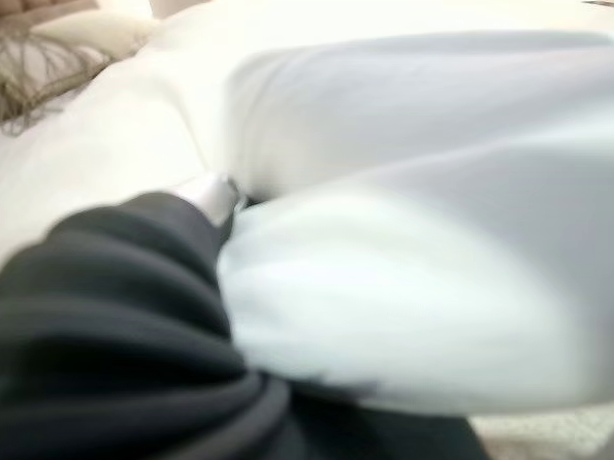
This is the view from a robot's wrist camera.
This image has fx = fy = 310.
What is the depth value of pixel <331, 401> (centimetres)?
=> 6.1 cm.
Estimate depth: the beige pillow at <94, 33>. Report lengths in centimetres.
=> 103.4 cm.
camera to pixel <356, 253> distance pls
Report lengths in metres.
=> 0.064 m.
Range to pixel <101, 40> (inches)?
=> 40.7 in.
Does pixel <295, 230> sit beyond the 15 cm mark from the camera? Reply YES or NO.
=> NO.
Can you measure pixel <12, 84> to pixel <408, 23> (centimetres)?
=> 90.8 cm.
